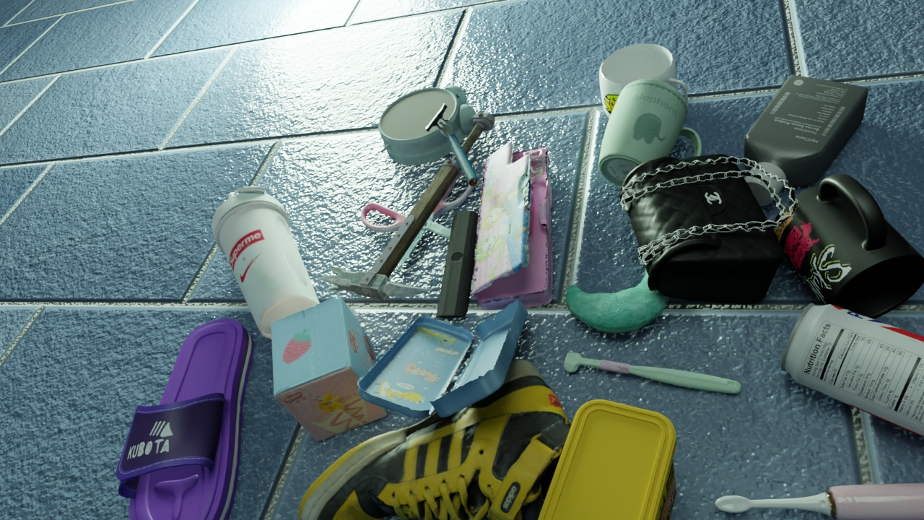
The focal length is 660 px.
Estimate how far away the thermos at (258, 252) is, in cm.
80.3
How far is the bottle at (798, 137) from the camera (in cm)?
71.3
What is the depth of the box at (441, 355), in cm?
59.4
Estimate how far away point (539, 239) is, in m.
0.713
